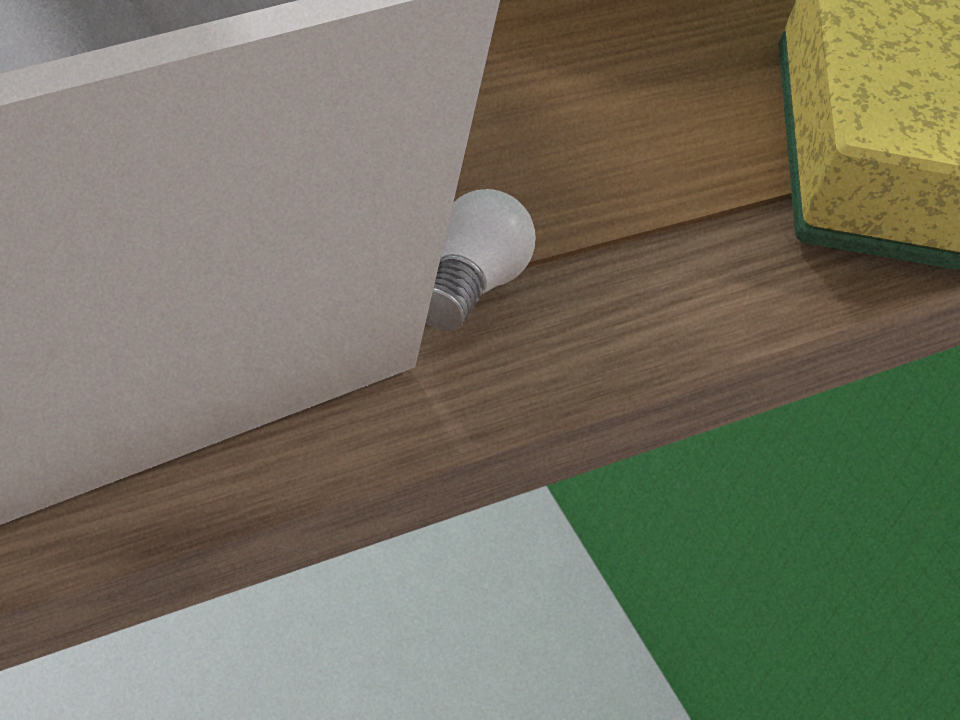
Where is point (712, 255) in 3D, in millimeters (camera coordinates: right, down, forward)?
(65, -29, 446)

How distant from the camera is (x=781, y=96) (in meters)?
0.49

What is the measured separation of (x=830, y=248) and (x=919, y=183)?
3.5 centimetres

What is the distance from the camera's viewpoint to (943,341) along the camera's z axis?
1.541 feet

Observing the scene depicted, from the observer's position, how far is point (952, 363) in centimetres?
87.7

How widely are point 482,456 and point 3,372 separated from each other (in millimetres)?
123

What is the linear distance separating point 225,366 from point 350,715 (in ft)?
2.91

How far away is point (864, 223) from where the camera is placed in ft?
1.46

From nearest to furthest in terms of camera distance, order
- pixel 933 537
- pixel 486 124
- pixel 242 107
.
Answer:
1. pixel 242 107
2. pixel 486 124
3. pixel 933 537

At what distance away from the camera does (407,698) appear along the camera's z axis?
1216mm

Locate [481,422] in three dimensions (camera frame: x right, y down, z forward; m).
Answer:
(0.000, 0.015, 0.394)

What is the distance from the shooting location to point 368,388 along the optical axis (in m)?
0.40

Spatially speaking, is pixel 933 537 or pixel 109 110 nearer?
pixel 109 110

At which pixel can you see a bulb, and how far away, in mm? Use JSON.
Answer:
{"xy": [479, 253], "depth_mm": 399}

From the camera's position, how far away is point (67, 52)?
44.5 centimetres

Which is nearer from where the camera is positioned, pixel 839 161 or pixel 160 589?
pixel 160 589

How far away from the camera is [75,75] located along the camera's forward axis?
270mm

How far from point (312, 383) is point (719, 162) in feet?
0.51
